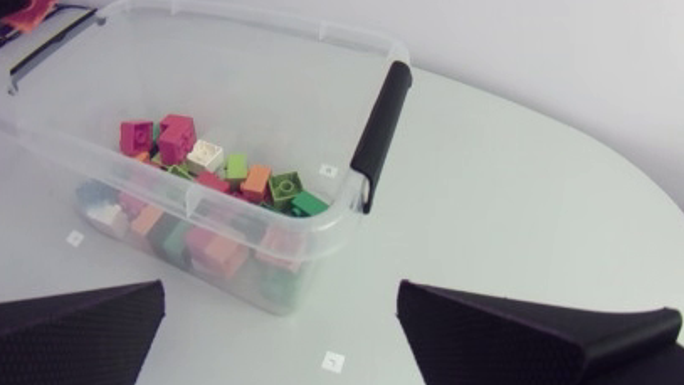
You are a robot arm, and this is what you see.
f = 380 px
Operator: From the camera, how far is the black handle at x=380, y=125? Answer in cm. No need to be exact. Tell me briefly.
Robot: That's 20 cm.
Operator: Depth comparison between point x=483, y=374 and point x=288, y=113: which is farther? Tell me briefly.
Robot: Point x=288, y=113 is more distant.
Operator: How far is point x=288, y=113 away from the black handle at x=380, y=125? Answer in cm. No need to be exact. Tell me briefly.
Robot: Estimated: 16 cm.
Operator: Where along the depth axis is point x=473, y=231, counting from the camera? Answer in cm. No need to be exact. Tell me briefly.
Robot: 39 cm or so.
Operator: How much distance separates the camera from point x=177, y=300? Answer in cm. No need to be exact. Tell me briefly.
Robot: Depth: 30 cm.
